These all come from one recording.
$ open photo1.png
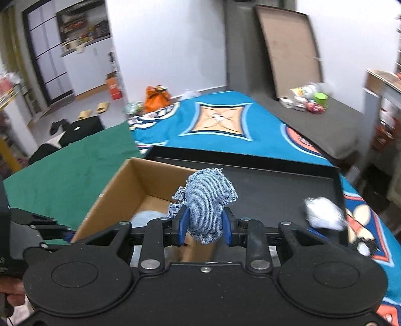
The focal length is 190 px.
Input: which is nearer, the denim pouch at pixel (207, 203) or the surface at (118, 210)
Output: the denim pouch at pixel (207, 203)
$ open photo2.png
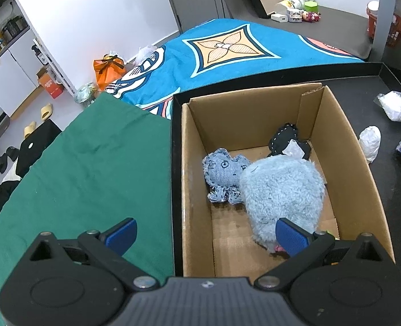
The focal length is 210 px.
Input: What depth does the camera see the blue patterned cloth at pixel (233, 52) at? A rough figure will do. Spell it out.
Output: forty-two centimetres
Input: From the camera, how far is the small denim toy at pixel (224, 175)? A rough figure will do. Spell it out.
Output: twenty-three centimetres
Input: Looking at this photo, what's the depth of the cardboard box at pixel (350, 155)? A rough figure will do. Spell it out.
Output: sixteen centimetres
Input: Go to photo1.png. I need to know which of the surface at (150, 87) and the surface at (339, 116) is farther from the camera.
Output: the surface at (150, 87)
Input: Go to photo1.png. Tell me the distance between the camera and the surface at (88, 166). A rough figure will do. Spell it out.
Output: forty-five centimetres
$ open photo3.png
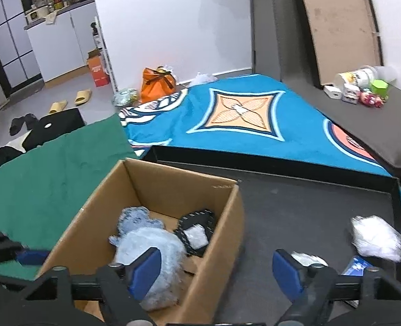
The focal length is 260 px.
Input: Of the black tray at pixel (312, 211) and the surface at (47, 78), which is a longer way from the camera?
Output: the surface at (47, 78)
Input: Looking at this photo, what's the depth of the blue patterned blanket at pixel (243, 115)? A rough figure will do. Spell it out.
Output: fifty-four centimetres
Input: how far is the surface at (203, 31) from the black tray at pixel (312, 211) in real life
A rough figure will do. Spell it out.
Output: one hundred forty-three centimetres
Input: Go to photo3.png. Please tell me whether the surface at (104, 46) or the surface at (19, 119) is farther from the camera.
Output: the surface at (19, 119)
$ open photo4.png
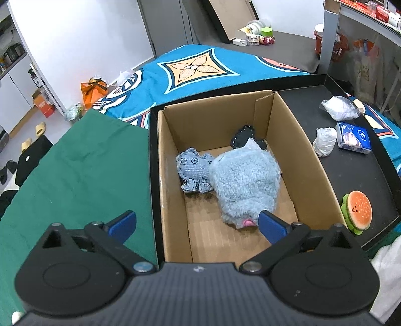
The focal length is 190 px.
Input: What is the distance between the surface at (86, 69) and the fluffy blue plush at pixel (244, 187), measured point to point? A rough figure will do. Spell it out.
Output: one hundred forty-three centimetres
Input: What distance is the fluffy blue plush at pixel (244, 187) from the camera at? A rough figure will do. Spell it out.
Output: eighteen centimetres
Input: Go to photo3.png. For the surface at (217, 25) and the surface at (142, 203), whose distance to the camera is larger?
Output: the surface at (217, 25)
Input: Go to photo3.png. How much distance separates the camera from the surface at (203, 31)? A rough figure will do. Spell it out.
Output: one hundred forty-four centimetres
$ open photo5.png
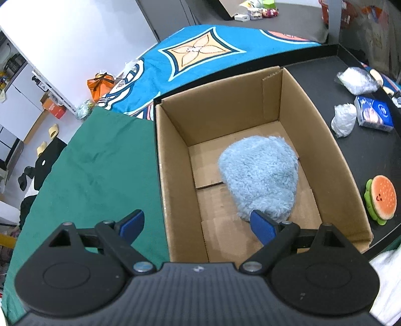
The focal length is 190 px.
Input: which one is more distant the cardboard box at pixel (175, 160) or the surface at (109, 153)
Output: the surface at (109, 153)
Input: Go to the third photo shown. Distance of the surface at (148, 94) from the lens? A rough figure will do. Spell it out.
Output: one hundred thirty-nine centimetres
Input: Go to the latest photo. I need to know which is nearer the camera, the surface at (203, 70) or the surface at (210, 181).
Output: the surface at (210, 181)
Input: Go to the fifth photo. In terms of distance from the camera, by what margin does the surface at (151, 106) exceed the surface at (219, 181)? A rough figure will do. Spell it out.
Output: thirteen centimetres
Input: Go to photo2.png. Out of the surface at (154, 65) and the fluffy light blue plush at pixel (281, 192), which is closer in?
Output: the fluffy light blue plush at pixel (281, 192)
